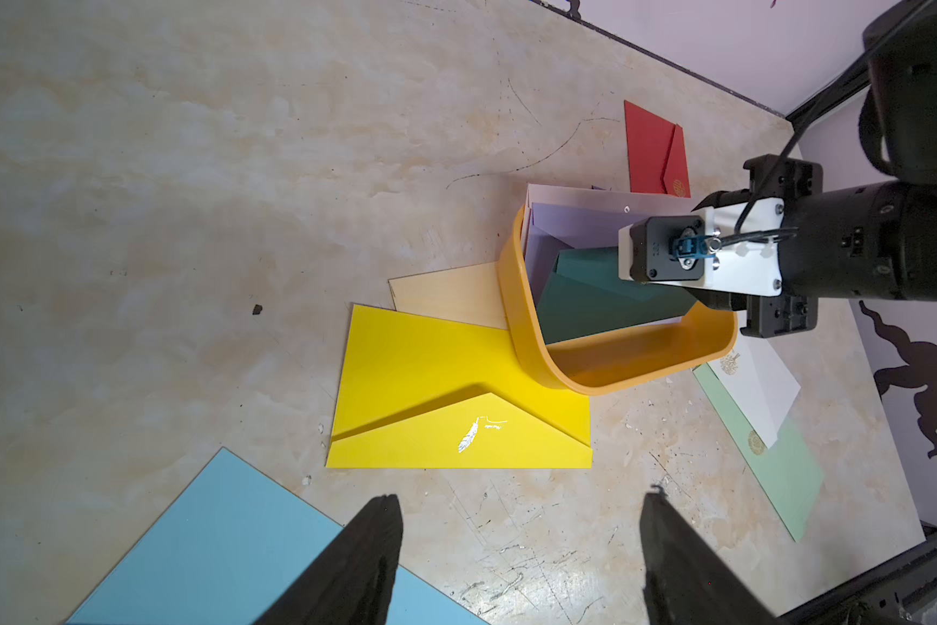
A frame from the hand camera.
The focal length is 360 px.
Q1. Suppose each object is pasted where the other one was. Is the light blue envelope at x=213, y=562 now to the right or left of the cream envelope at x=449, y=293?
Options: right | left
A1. right

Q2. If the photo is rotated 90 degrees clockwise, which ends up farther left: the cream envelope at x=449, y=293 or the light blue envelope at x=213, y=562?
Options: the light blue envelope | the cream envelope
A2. the light blue envelope

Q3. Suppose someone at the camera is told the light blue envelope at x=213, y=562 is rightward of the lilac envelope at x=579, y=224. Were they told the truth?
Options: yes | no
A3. no

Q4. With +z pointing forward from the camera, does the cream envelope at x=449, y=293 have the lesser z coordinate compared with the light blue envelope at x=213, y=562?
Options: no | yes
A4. no

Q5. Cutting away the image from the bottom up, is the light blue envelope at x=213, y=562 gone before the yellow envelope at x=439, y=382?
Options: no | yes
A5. yes

